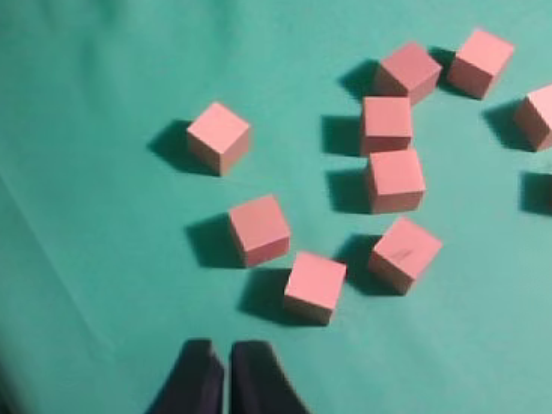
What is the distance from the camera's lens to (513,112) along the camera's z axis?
20.90 inches

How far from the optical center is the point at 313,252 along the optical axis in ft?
1.557

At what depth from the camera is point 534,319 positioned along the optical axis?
1.530 feet

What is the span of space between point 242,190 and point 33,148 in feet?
0.487

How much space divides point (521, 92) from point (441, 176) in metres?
0.097

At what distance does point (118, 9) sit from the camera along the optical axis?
1.827 feet

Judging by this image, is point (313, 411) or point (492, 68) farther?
point (492, 68)

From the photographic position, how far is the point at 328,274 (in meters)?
0.442

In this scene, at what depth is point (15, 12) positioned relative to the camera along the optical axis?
21.79 inches

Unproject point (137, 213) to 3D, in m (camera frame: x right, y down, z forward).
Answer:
(-0.091, 0.004, 0.481)

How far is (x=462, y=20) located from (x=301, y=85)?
0.139 metres

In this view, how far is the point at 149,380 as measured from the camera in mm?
434

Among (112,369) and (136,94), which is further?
(136,94)

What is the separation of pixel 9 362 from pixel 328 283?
0.195 metres

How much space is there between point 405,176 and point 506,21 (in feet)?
0.599

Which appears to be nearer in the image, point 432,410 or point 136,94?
point 432,410

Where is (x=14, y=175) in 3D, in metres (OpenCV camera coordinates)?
(-0.178, -0.021, 0.491)

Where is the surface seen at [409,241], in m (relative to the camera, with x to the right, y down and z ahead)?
(0.080, 0.021, 0.451)

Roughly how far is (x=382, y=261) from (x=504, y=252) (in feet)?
0.288

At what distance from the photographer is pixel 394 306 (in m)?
0.464

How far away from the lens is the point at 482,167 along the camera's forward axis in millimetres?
509
